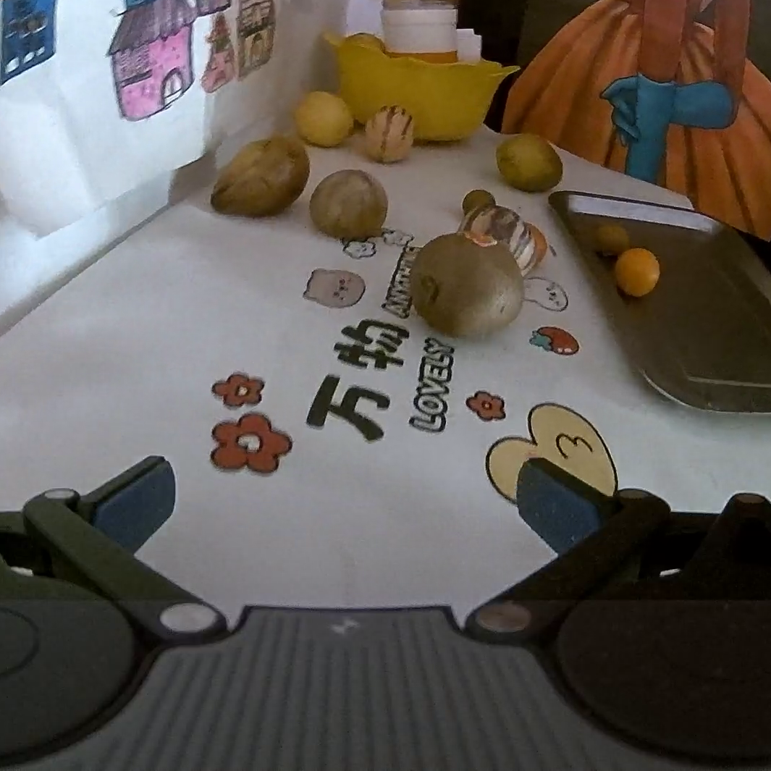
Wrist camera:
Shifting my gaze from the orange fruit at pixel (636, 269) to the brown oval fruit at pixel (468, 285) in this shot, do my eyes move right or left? left
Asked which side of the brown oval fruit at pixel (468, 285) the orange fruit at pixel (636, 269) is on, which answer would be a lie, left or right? left
